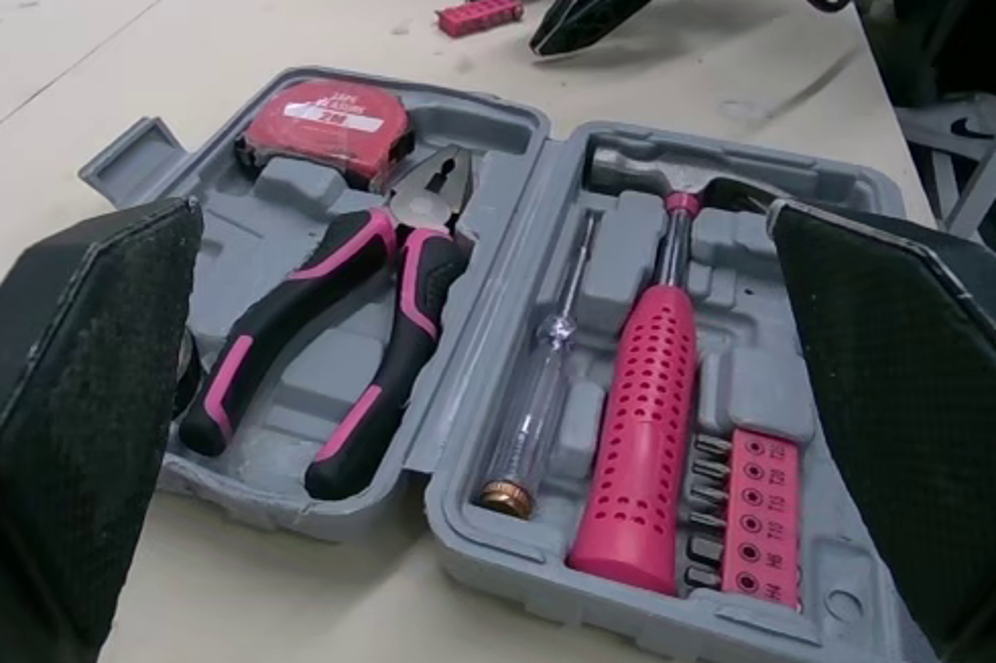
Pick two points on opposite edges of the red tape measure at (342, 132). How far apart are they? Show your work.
True size ~ 5.9 cm
Endpoints: (254, 116), (406, 144)
Apparent size = sqrt((406 - 254)**2 + (144 - 116)**2) = 155 px
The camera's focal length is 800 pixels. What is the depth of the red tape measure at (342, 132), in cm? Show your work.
Depth = focal length * true size / apparent size = 800 * 5.9 / 155 = 30.5 cm
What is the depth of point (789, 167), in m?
0.290
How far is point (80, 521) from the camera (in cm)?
6.6
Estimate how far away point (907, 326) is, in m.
0.071
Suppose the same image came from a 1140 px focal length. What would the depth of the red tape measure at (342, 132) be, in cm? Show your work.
Depth = focal length * true size / apparent size = 1140 * 5.9 / 155 = 43.4 cm
